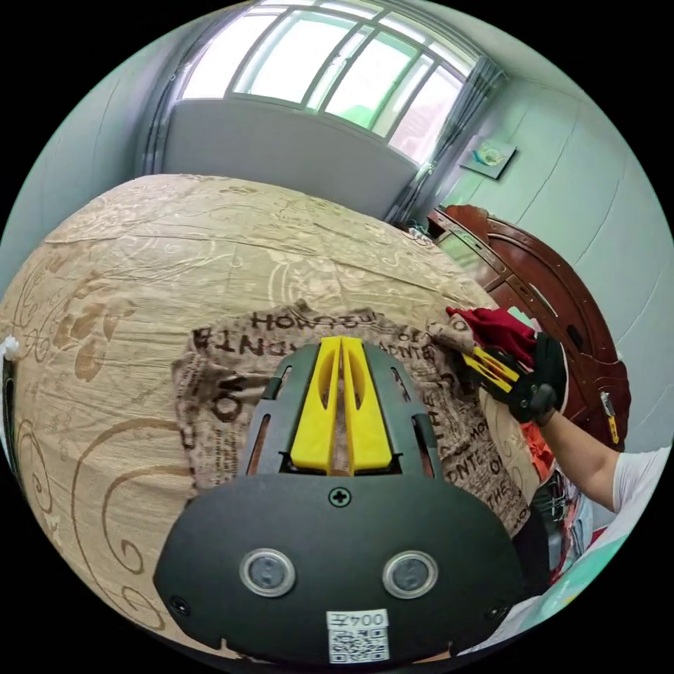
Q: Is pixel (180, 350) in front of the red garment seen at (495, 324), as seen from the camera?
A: Yes.
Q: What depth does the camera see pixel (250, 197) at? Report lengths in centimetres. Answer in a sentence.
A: Relative to the camera, pixel (250, 197) sits at a depth of 71.8 cm.
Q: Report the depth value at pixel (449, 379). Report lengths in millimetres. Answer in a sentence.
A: From the viewpoint of this photo, pixel (449, 379) is 426 mm away.
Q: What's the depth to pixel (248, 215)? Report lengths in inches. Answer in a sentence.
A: Seen from the camera, pixel (248, 215) lies at a depth of 22.8 in.
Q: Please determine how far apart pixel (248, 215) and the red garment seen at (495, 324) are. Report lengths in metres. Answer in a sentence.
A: A straight line from pixel (248, 215) to the red garment seen at (495, 324) would be 0.961 m long.
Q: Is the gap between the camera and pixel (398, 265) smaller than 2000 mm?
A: Yes.
